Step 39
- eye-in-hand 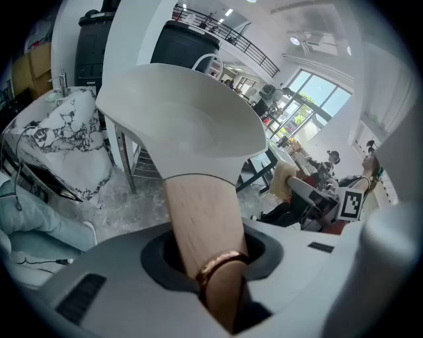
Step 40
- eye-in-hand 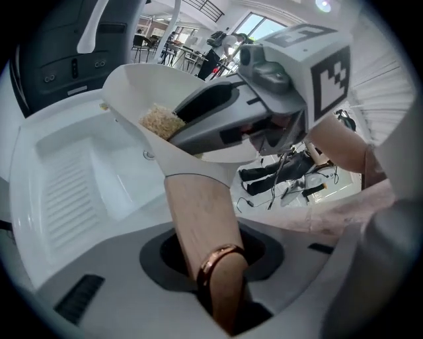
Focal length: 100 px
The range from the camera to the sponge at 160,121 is 88 millimetres.
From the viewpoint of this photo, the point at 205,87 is 103 millimetres away.
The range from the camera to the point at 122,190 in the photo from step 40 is 229 millimetres.
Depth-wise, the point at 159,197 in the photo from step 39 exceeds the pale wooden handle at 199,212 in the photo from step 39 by 837 millimetres.
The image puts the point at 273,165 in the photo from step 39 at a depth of 1003 millimetres.
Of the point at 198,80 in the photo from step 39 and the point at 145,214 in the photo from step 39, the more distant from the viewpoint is the point at 145,214 in the photo from step 39.
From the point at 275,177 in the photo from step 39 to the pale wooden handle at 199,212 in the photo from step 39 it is 227 millimetres.
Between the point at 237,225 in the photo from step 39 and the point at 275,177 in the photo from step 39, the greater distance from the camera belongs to the point at 275,177 in the photo from step 39.
